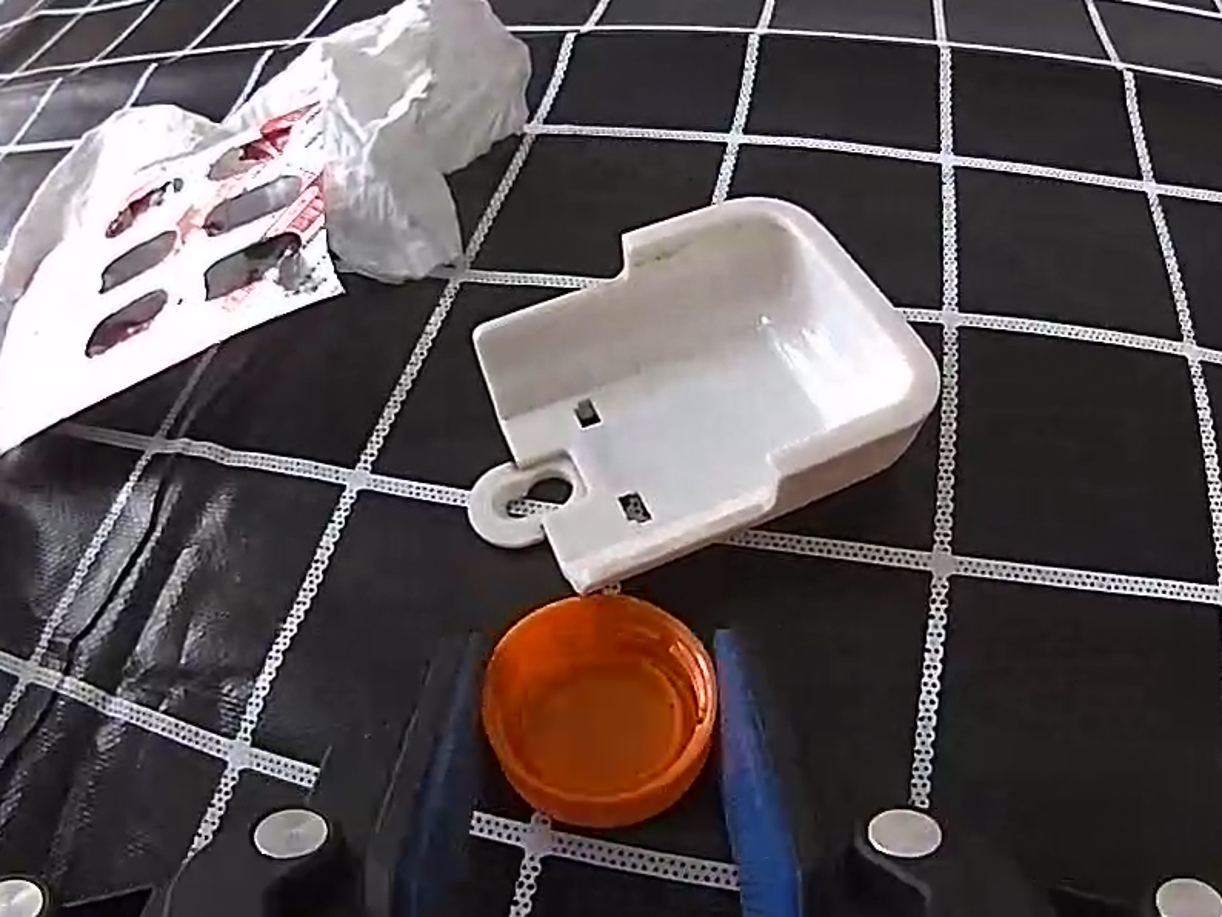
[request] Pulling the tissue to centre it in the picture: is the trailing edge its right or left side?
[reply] left
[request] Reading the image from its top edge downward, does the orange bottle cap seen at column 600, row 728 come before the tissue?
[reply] no
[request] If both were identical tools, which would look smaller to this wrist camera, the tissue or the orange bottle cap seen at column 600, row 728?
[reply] the tissue
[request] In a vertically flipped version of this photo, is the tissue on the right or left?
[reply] left
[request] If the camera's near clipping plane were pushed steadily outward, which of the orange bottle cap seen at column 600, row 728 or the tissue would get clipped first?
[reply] the orange bottle cap
